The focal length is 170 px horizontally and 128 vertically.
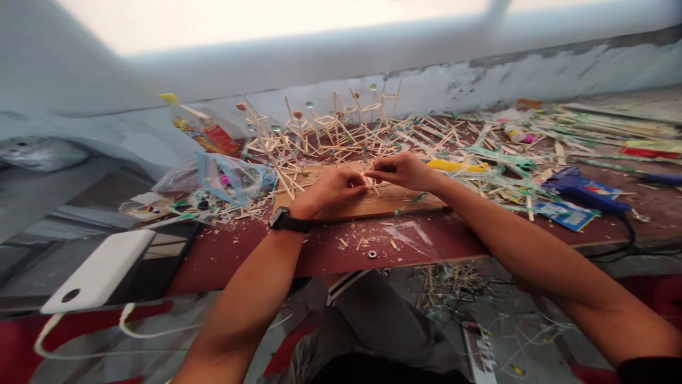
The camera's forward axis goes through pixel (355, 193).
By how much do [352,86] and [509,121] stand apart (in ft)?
1.648

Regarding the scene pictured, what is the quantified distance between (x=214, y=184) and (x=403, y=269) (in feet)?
3.506

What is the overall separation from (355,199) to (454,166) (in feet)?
0.771

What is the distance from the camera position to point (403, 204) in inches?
12.43

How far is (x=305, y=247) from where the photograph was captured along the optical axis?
296 millimetres

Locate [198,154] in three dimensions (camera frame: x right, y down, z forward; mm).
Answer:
(-324, -108, 348)

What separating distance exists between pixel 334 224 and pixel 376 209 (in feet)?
0.290

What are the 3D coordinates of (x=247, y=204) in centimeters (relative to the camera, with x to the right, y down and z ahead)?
(-23.9, 3.1, 37.5)

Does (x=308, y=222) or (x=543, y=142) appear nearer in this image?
(x=308, y=222)

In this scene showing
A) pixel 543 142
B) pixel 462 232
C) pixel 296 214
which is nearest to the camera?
pixel 296 214

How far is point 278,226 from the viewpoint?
0.777 feet

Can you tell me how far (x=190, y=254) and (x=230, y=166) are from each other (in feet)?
0.760

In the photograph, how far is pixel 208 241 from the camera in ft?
1.066

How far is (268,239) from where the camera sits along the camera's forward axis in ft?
0.768

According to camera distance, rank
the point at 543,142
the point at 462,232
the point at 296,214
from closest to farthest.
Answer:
the point at 296,214
the point at 462,232
the point at 543,142

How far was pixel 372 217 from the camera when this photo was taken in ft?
1.054

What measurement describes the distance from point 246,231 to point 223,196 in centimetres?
12.8

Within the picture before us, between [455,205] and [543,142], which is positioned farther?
[543,142]

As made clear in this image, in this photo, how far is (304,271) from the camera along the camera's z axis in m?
0.267

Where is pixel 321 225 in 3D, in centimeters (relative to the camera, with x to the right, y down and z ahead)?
(-6.5, 8.1, 32.3)

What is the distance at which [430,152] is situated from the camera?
0.445 m

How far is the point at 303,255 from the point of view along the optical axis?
28.6 cm

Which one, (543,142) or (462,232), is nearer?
(462,232)
